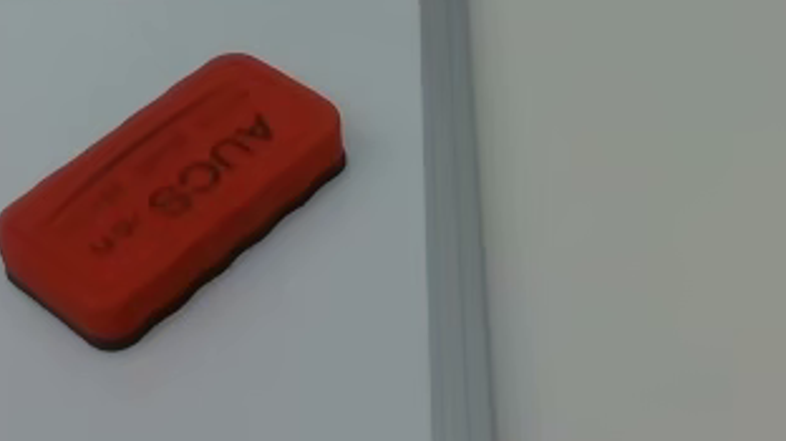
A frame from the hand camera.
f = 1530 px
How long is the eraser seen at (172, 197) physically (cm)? 10.5 centimetres
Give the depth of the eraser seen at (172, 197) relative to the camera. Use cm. 44.4 centimetres
